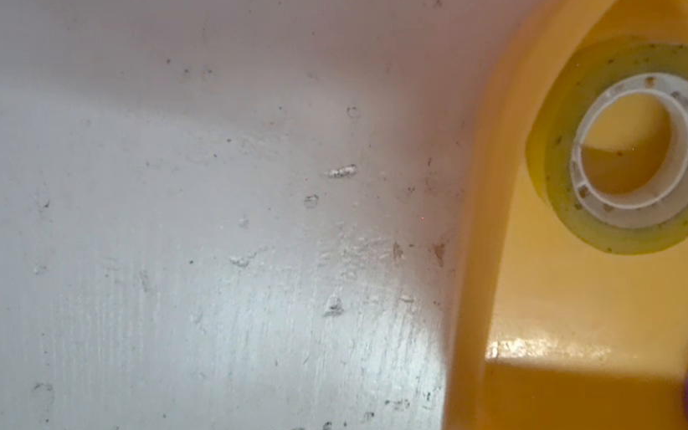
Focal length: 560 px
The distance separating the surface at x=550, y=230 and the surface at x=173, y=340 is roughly 0.11 meters.
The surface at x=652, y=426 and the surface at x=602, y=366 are 0.03 meters apart.
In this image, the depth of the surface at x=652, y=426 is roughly 0.17 meters.
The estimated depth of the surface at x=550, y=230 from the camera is 0.15 meters.
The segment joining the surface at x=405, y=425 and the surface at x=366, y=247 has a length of 0.06 meters.
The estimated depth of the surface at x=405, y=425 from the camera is 0.18 meters.
